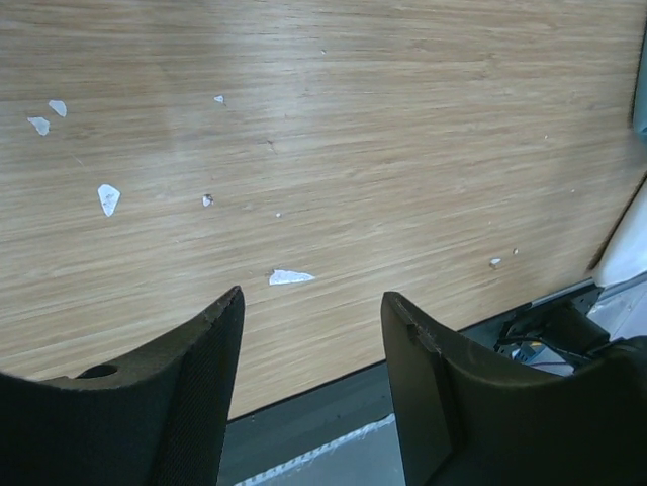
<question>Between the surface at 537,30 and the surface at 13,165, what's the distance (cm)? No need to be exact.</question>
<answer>30</answer>
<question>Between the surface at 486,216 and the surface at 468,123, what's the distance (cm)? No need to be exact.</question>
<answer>10</answer>
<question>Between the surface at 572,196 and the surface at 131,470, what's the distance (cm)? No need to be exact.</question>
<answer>45</answer>
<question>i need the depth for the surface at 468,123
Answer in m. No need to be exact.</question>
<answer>0.27</answer>
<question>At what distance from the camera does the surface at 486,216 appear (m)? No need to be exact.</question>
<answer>0.35</answer>
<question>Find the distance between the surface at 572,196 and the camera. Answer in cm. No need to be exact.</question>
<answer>40</answer>
